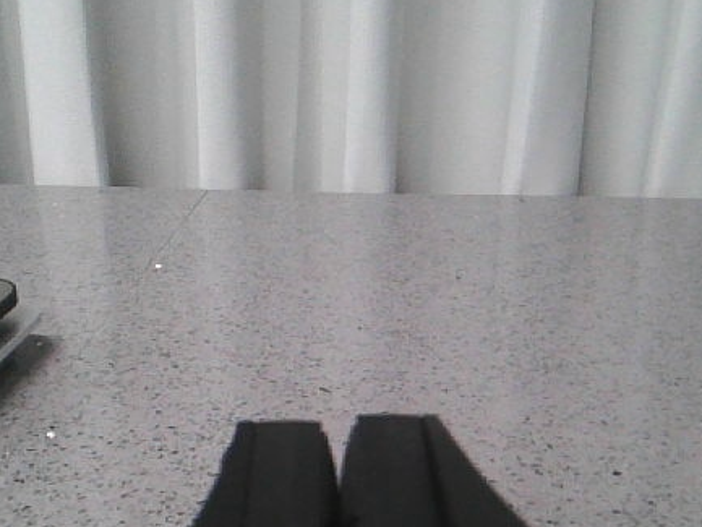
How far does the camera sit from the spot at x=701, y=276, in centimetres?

53.2cm.

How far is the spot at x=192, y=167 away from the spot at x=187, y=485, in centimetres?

46.6cm.

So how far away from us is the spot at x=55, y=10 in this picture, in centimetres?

66.9cm.

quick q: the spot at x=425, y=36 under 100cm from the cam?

Yes.

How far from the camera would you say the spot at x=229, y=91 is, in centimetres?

69.4cm.

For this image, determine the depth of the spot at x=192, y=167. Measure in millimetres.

726mm.

